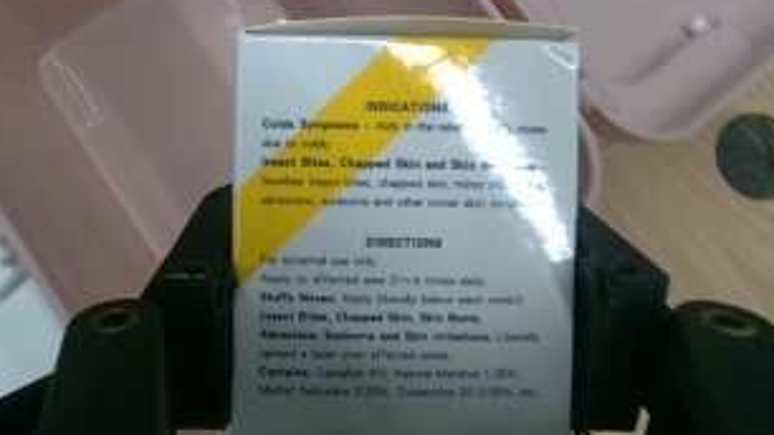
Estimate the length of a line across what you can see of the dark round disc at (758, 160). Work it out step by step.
Real size ≈ 4.8 cm
Endpoints: (758, 115), (758, 198)
Apparent size = 198 - 115 = 83 px
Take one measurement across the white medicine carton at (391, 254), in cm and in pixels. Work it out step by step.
Real size ≈ 4.7 cm
Endpoints: (233, 253), (572, 256)
Apparent size = √((572 - 233)² + (256 - 253)²) = 339 px
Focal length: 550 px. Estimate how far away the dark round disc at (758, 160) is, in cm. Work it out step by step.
Distance = focal length · real size / apparent size = 550 · 4.8 / 83 = 31.8 cm
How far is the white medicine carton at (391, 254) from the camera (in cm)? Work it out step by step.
Distance = focal length · real size / apparent size = 550 · 4.7 / 339 = 7.6 cm
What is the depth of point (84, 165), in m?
0.271
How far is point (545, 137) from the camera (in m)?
0.077
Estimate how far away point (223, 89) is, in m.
0.291
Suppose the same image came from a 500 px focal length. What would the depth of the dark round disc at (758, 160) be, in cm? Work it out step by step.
Distance = focal length · real size / apparent size = 500 · 4.8 / 83 = 28.9 cm
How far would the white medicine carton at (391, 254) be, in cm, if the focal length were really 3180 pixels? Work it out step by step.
Distance = focal length · real size / apparent size = 3180 · 4.7 / 339 = 44.1 cm
